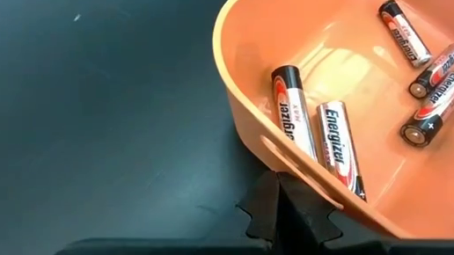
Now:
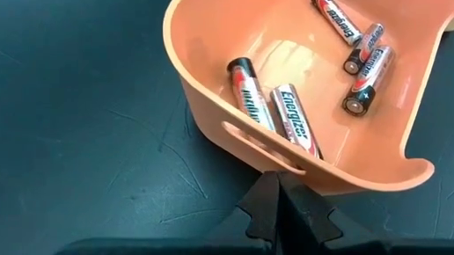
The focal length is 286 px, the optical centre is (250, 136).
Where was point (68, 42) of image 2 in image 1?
[169, 20]
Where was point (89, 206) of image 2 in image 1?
[179, 168]
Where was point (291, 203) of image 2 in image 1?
on the gripper
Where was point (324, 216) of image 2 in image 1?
on the gripper
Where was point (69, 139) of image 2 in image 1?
[166, 106]
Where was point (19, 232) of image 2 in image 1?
[122, 181]
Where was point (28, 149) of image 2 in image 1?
[132, 111]
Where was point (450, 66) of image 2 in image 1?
out of view
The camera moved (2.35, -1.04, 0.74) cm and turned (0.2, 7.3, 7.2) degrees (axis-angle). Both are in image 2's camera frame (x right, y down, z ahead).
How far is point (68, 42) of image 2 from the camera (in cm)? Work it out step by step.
Match in image 1: (169, 20)
Lens distortion: small
Corrected for the turn = (169, 20) rotated by (-0.2, -7.3, -7.2) degrees = (113, 29)
Shift in x = 113 - 68 = 45 px
Pixels from centre = 113 - 250 = -137 px
Depth = (focal length × move right - pixels from centre × move ahead) / shift = (286 × 2.35 - (-137) × 0.74) / 45 = (672.1 - (-101.38)) / 45 = 773.48 / 45 = 17.2 cm
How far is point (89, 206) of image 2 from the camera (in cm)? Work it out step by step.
Match in image 1: (179, 168)
Lens distortion: small
Corrected for the turn = (179, 168) rotated by (-0.2, -7.3, -7.2) degrees = (144, 182)
Shift in x = 144 - 89 = 55 px
Pixels from centre = 144 - 250 = -106 px
Depth = (focal length × move right - pixels from centre × move ahead) / shift = (286 × 2.35 - (-106) × 0.74) / 55 = (672.1 - (-78.44)) / 55 = 750.54 / 55 = 13.6 cm
